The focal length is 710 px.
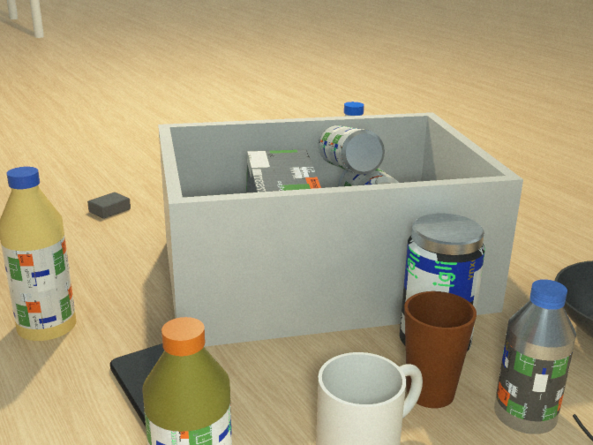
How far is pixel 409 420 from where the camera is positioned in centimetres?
66.4

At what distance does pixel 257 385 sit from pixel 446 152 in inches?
16.14

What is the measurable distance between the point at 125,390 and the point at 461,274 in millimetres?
348

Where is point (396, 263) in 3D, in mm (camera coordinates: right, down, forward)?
(110, 45, 777)

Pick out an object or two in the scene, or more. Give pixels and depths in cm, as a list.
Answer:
- mug [364,388]: 63.5 cm
- bottle [536,361]: 61.6 cm
- can [351,149]: 83.1 cm

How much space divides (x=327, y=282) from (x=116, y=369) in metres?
0.23

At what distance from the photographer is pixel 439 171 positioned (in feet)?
3.14

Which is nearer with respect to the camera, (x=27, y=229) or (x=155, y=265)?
(x=27, y=229)

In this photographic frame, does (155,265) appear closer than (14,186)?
No

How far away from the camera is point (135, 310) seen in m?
0.83

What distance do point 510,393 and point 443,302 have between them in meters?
0.10

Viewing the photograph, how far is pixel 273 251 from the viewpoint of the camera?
0.74 meters

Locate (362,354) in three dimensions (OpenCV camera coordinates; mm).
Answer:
(58, 116, 620)

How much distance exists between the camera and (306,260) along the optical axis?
75.1 centimetres

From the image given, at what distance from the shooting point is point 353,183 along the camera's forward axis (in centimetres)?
88.1

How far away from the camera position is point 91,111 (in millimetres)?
1558

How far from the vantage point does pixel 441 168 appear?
947 mm
